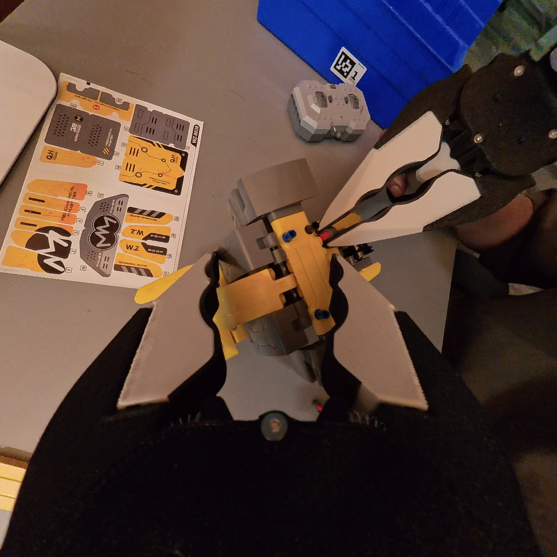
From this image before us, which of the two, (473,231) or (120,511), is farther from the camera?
(473,231)

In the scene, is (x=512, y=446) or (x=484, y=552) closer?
(x=484, y=552)

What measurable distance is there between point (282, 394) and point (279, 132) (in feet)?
1.008

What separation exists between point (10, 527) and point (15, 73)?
1.075 feet

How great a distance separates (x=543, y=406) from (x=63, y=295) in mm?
473

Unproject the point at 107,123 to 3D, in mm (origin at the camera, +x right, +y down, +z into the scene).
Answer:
(-165, -149, 225)

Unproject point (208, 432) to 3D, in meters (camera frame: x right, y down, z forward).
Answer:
(-0.015, 0.034, 0.051)

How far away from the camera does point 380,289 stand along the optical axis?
1.009 ft

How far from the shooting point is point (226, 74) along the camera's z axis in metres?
0.279

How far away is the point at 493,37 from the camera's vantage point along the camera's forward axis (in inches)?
83.19

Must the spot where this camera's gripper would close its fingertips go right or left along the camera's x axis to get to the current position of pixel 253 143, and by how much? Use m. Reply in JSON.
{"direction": "left", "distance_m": 0.029}

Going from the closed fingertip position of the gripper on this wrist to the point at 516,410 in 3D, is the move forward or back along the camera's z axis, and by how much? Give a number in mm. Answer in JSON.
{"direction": "forward", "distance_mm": 105}

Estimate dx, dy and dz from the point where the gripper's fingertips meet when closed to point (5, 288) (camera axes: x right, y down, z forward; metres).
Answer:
(-0.212, 0.022, 0.029)

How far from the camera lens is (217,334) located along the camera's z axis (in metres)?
0.080

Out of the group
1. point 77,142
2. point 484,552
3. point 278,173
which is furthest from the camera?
point 77,142

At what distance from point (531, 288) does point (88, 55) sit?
2.493ft

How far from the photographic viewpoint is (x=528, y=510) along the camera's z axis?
0.734 ft

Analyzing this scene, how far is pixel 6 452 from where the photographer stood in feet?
0.551

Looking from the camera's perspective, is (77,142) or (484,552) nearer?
(484,552)

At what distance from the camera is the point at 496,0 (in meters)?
0.327

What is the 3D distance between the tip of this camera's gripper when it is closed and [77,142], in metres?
0.223

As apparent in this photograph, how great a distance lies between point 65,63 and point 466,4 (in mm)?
527

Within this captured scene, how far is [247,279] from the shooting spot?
0.435 feet

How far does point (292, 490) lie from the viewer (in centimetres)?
4.3

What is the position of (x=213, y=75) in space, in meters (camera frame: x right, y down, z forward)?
(-0.076, -0.237, 0.273)

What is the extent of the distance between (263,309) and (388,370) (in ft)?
0.251

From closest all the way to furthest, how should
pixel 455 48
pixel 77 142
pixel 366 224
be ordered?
pixel 366 224 < pixel 77 142 < pixel 455 48
